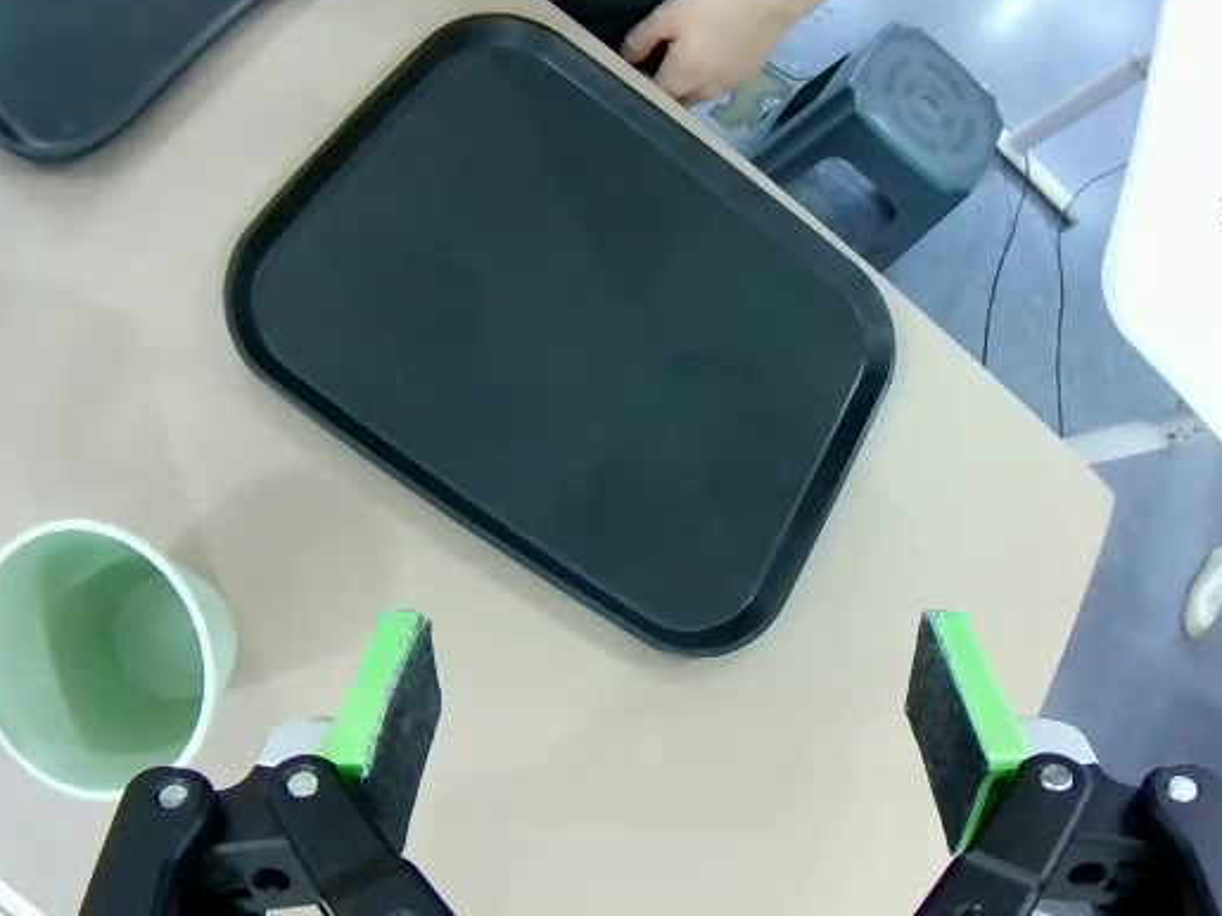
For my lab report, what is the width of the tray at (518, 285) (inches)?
About 13.6 in
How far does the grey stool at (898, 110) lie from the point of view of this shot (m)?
About 1.219 m
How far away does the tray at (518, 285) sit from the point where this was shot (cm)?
About 45.0 cm
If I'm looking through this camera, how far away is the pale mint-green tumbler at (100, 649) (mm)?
About 298 mm
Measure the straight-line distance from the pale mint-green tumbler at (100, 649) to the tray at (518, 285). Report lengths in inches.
About 11.1 in
